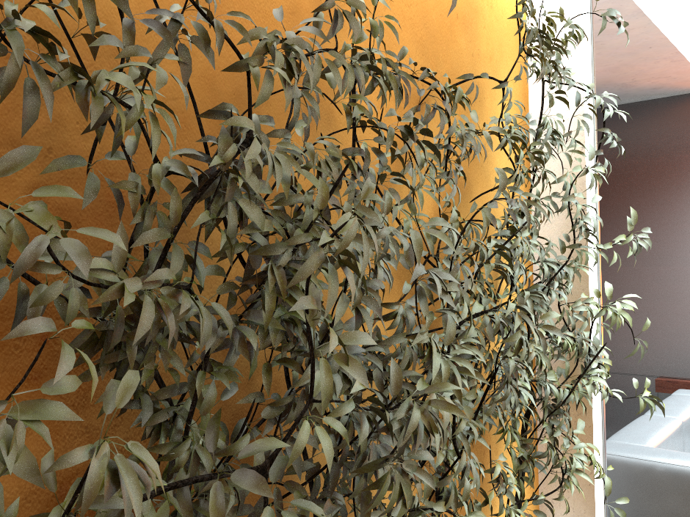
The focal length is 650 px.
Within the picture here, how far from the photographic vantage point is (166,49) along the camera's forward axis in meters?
1.15

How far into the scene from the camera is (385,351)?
5.24 ft

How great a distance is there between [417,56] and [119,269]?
5.17 feet

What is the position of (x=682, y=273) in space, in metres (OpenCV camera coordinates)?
(2.83, 0.12, 5.47)

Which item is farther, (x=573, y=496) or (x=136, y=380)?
(x=573, y=496)

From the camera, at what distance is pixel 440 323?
232cm

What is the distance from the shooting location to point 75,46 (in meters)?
1.17

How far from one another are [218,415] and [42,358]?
1.35ft

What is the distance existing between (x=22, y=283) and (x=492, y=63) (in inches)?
85.9

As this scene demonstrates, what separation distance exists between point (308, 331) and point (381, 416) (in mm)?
235

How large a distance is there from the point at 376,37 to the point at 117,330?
103 cm

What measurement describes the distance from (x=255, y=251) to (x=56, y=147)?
1.41 ft

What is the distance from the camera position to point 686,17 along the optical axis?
178 inches

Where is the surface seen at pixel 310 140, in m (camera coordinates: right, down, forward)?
(-0.10, -0.33, 1.80)

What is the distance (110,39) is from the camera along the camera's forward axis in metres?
1.06

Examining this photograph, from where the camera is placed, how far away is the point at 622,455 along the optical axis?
319 centimetres

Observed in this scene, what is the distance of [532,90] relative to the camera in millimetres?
2966

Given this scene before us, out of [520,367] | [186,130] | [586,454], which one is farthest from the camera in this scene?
[586,454]

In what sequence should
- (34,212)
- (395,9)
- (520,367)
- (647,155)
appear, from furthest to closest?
(647,155)
(395,9)
(520,367)
(34,212)

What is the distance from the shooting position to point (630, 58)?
4466mm

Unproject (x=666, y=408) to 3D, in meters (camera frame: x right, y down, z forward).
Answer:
(2.04, 0.95, 4.13)

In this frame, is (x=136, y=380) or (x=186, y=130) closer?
(x=136, y=380)

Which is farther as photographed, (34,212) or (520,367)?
(520,367)
